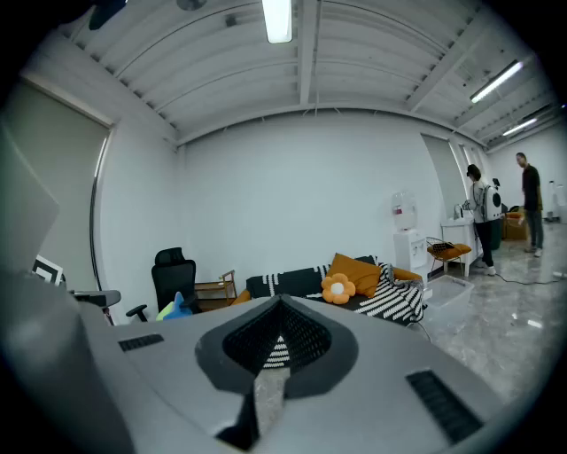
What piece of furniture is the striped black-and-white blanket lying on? The sofa
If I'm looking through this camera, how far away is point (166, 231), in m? 1.27 meters
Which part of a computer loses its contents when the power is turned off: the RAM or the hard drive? The RAM
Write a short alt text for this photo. Fisheye view of a white room with a sofa and two people
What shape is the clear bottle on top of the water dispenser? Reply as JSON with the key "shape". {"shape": "cylinder"}
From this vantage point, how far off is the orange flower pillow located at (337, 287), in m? 1.12 meters
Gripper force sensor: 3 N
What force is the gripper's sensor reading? 3 N
